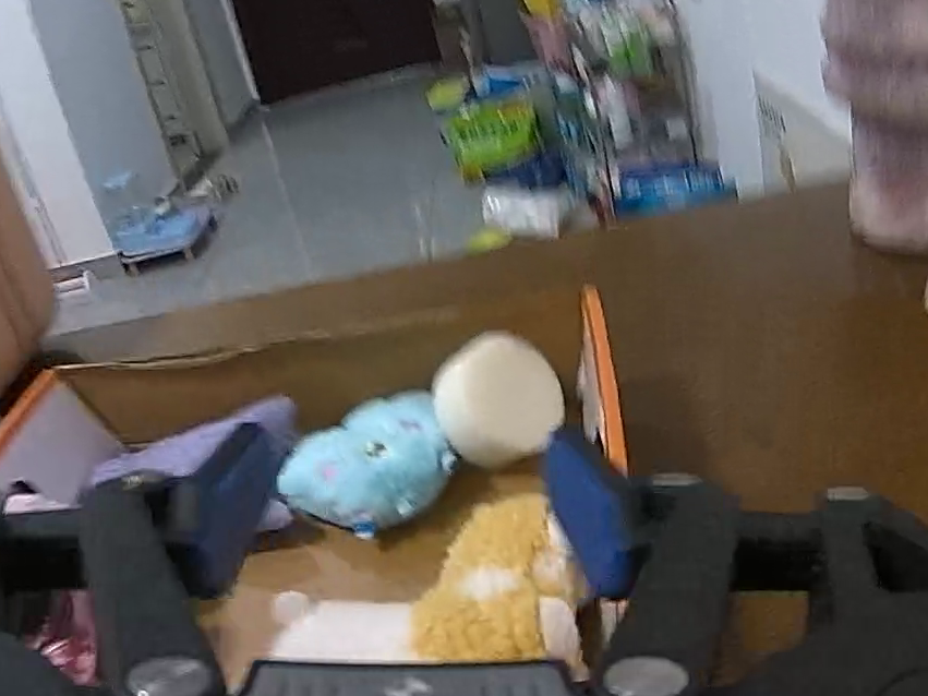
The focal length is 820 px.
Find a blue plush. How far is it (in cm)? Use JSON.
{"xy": [363, 475], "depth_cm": 36.7}
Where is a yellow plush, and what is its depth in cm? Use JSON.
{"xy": [503, 602], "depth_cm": 25.2}
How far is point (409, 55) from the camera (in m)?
4.678
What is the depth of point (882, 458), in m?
0.328
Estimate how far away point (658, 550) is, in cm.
7.7
